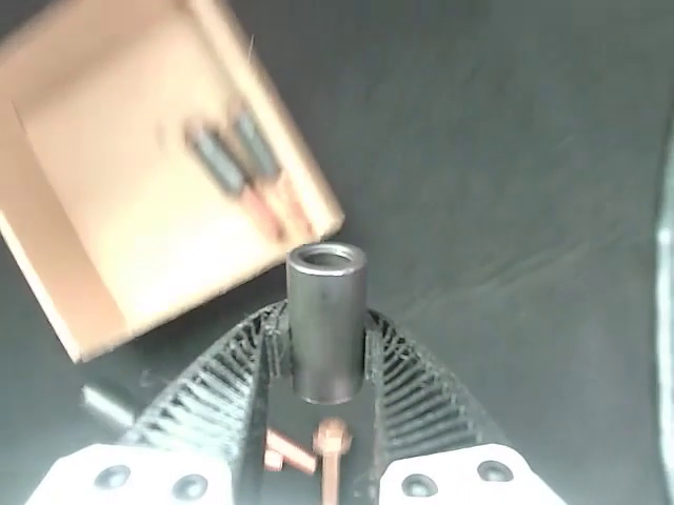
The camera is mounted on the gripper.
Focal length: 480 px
Input: the camera and the dark sleeve at <325, 316> less than 25 cm apart?
Output: yep
Input: Has pixel <210, 107> got more than 10 cm of space between it and the camera?
Output: yep
Input: Pixel <557, 180> closer than the box at <116, 199>?
Output: yep
Input: Guess how far pixel <447, 114> is from the lens. In centimeters, please.
Output: Looking through the camera, pixel <447, 114> is about 23.9 cm away.
Input: For this photo, is pixel <248, 482> or pixel <303, 486> closer to the camera?
Output: Comparing how far pixel <248, 482> and pixel <303, 486> are from the camera, the nearer is pixel <248, 482>.
Input: How far from the camera would you say pixel <631, 140> is, in centimeters?
Output: Seen from the camera, pixel <631, 140> lies at a depth of 21.9 cm.
Input: What's the distance between pixel <631, 140> and the dark sleeve at <325, 316>, in centimeters?
Output: A straight line from pixel <631, 140> to the dark sleeve at <325, 316> would be 18.7 cm long.
